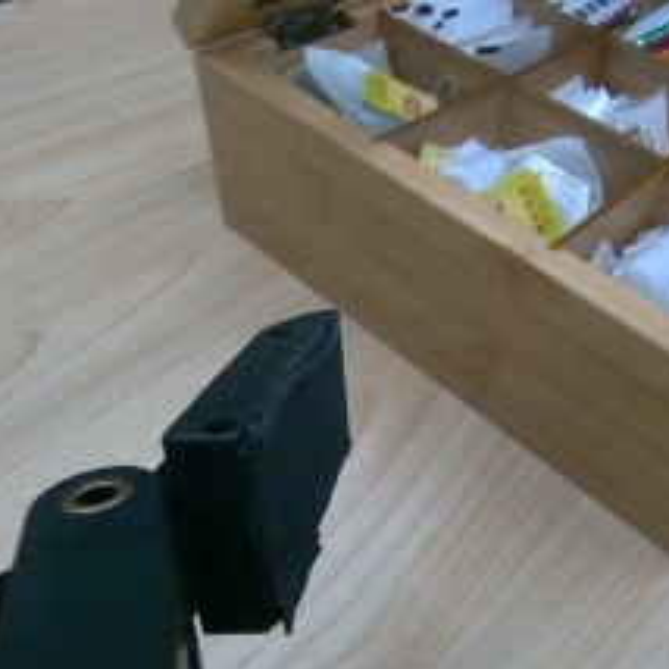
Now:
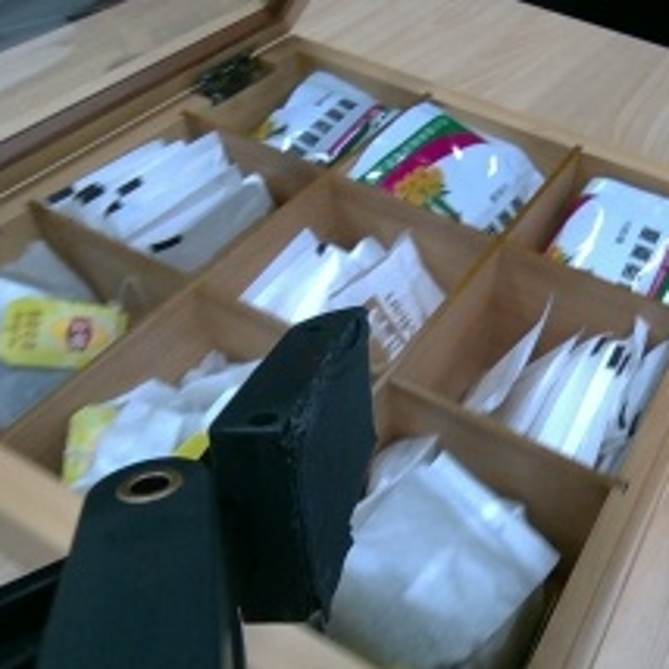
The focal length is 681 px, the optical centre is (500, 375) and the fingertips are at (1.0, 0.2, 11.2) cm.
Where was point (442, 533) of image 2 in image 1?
out of view
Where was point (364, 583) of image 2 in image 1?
[651, 285]
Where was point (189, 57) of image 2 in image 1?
out of view
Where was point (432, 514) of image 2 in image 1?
out of view
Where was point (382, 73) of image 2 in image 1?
out of view
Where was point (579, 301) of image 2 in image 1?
out of view
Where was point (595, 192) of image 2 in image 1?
out of view
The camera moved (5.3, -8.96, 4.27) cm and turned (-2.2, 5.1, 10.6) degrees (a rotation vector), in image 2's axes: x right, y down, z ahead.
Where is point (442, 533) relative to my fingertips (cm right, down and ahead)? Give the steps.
In image 1: out of view, so can't triangulate
Depth ~ 16.1 cm
Right of the camera = (x - centre x) * depth / focal length = (442 - 500) * 16.1 / 681 = -1.4 cm
Down from the camera = (y - centre y) * depth / focal length = (533 - 375) * 16.1 / 681 = 3.7 cm
Offset = (right, down, depth) - fingertips = (-1.4, 3.7, 16.1) - (1.0, 0.2, 11.2) = (-2.4, 3.5, 4.9) cm
Between the fingers? no
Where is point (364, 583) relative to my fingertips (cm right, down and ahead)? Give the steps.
In image 1: (651, 285)
Lens distortion: small
With the camera's turn undone = (651, 285) rotated by (2.2, -5.1, -10.6) degrees = (568, 239)
Parallax in y = 239 - 583 = -344 px
Pixels from centre = 239 - 375 = -136 px
Depth = (focal length * move down - pixels from centre * move ahead) / parallax = (681 * (-8.96) - (-136) * 4.27) / (-344) = (-6101.76 - (-580.72)) / (-344) = -5521.04 / (-344) = 16.0 cm
Right of the camera = (x - centre x) * depth / focal length = (364 - 500) * 16.0 / 681 = -3.2 cm
Down from the camera = (y - centre y) * depth / focal length = (583 - 375) * 16.0 / 681 = 4.9 cm
Offset = (right, down, depth) - fingertips = (-3.2, 4.9, 16.0) - (1.0, 0.2, 11.2) = (-4.2, 4.7, 4.8) cm
Between the fingers? no
